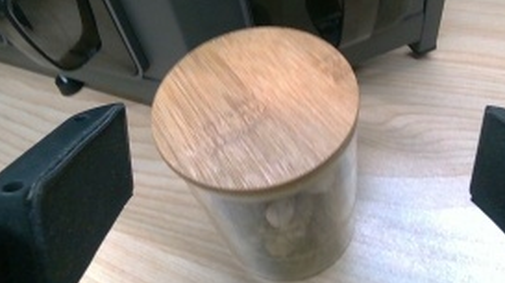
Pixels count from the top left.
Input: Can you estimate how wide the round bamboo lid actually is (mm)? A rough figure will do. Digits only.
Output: 66
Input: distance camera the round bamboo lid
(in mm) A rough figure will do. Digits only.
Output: 127
